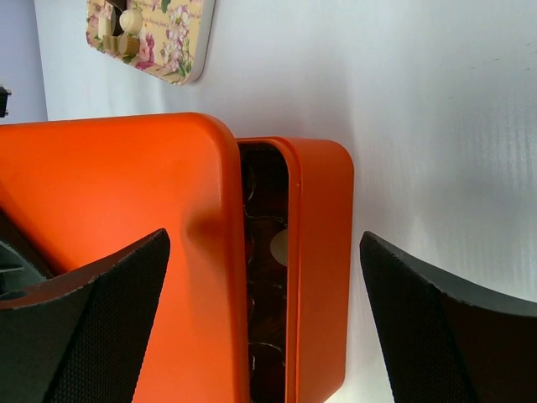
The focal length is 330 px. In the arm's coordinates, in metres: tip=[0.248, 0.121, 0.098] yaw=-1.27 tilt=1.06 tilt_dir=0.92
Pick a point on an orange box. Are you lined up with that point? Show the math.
Orange box: pixel (88, 186)
Where the gripper would land, going straight down: (312, 231)
Offset right in the image ≈ -0.089 m
Offset up in the image ≈ 0.022 m
Image right, in the arm's axes = (cos(yaw), sin(yaw)) = (cos(-1.27), sin(-1.27)) = (0.296, -0.955)
Image up, in the arm's axes = (-sin(yaw), cos(yaw)) = (0.955, 0.296)
Move = offset right * image right + offset up * image up = -0.089 * (0.296, -0.955) + 0.022 * (0.955, 0.296) = (-0.005, 0.092) m
New position = tip + move = (0.248, 0.121) + (-0.005, 0.092) = (0.243, 0.213) m
Distance to move = sqrt((-0.005)^2 + 0.092^2) = 0.092 m
Lined up (within 0.02 m)? 0.092 >= 0.02, so no
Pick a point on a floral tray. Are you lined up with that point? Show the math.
Floral tray: pixel (174, 34)
Where the gripper would land, going straight down: (312, 231)
Offset right in the image ≈ -0.209 m
Offset up in the image ≈ 0.171 m
Image right, in the arm's axes = (cos(yaw), sin(yaw)) = (cos(-1.27), sin(-1.27)) = (0.296, -0.955)
Image up, in the arm's axes = (-sin(yaw), cos(yaw)) = (0.955, 0.296)
Move = offset right * image right + offset up * image up = -0.209 * (0.296, -0.955) + 0.171 * (0.955, 0.296) = (0.101, 0.250) m
New position = tip + move = (0.248, 0.121) + (0.101, 0.250) = (0.349, 0.371) m
Distance to move = sqrt(0.101^2 + 0.250^2) = 0.270 m
Lined up (within 0.02 m)? 0.270 >= 0.02, so no
